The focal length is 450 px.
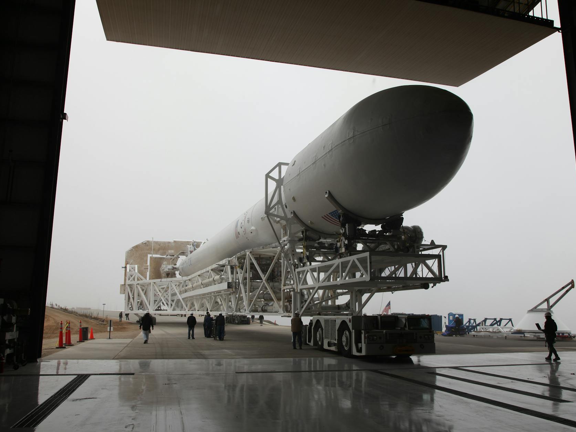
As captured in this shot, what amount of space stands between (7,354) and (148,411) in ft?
18.0

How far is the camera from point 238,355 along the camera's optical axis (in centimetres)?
1166

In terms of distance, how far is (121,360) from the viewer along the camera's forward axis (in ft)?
33.9

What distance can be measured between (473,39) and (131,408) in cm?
1376

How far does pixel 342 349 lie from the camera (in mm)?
11079

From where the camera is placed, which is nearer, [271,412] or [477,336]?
[271,412]

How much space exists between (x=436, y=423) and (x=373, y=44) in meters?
12.4

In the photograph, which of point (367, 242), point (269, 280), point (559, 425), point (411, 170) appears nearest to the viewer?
point (559, 425)

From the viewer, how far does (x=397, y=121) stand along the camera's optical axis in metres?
8.69

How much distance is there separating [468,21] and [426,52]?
6.43 feet

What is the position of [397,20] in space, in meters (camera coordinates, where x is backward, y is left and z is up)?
(-13.22, -3.23, 5.74)

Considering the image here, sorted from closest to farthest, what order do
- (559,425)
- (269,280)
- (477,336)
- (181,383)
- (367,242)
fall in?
(559,425) < (181,383) < (367,242) < (269,280) < (477,336)

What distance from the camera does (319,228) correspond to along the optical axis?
12.4 metres

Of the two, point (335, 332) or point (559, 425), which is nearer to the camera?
point (559, 425)

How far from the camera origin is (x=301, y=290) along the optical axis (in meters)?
13.6

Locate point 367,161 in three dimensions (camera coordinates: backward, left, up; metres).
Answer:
(-9.24, -1.63, 1.11)

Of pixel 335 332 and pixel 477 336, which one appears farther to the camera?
pixel 477 336

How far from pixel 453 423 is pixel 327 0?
36.6 ft

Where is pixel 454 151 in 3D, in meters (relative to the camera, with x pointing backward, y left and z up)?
(-8.67, -3.21, 1.23)

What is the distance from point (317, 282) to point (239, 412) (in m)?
7.02

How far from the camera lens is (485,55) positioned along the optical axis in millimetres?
14786

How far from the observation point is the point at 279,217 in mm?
13506

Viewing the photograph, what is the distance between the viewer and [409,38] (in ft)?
46.1
